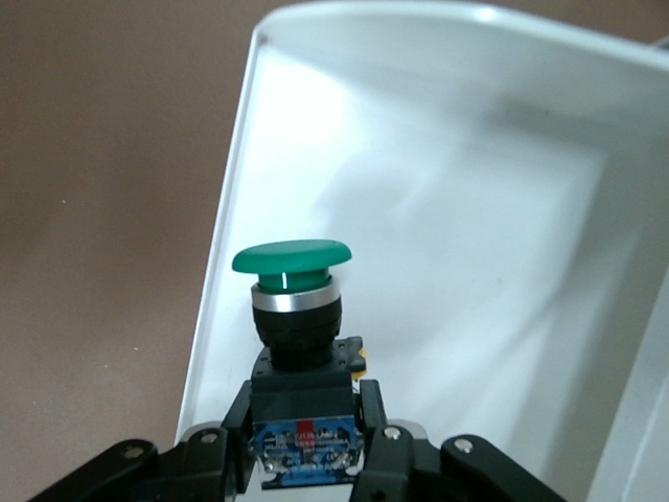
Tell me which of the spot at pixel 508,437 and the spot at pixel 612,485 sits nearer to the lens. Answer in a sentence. That would be the spot at pixel 612,485.
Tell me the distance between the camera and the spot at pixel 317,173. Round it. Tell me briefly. Maybe 9 inches.
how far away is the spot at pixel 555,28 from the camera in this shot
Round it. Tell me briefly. 8 inches, roughly.
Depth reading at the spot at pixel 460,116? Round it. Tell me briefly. Close to 9 inches.
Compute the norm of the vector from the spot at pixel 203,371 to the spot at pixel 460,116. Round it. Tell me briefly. About 8 inches, straight-line.
